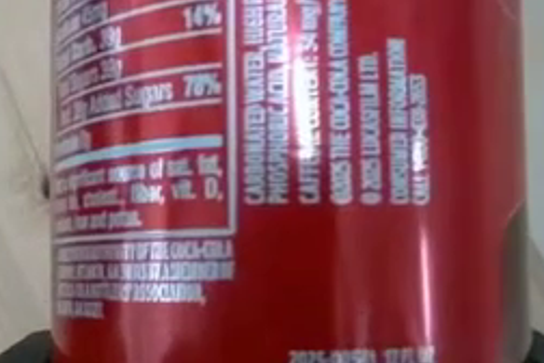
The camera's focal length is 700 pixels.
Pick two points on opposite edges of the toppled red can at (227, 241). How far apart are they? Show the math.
Physical size ≈ 5.4 cm
Edge pixels: (51, 244), (526, 238)
Apparent size = √((526 − 51)² + (244 − 238)²) = 475 px
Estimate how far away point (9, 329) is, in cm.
14.3
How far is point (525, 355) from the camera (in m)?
0.078
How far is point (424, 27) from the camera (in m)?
0.071
